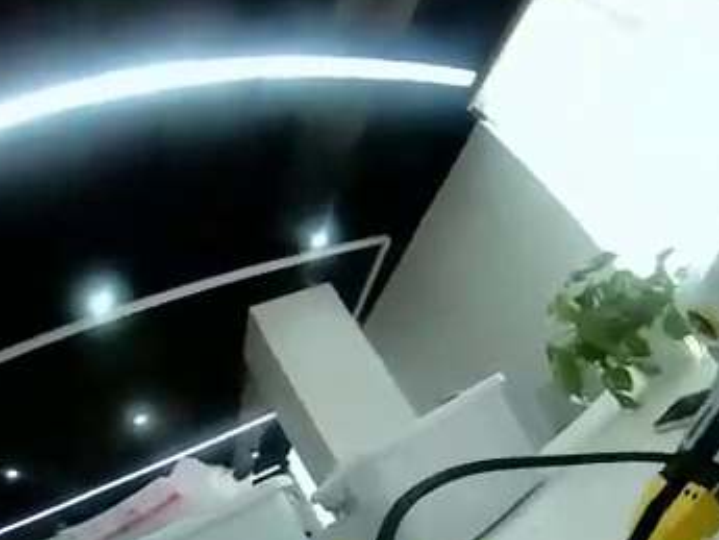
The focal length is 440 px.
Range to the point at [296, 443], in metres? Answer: 3.269 metres
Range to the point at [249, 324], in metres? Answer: 3.454 metres
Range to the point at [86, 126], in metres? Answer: 1.890 metres
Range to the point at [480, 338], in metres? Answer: 3.513 metres
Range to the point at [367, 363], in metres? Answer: 3.293 metres
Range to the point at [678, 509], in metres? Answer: 0.153 metres
